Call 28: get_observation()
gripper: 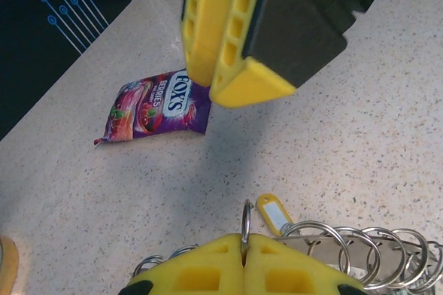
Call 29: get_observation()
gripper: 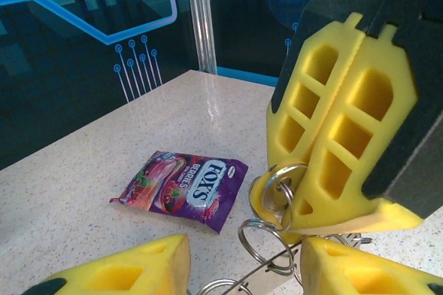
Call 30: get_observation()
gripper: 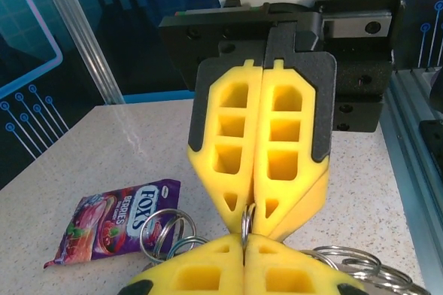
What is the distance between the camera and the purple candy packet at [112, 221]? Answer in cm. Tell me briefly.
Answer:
Estimated at 39.6 cm.
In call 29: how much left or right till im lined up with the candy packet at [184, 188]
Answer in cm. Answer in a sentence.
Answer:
It's 8.3 cm left.
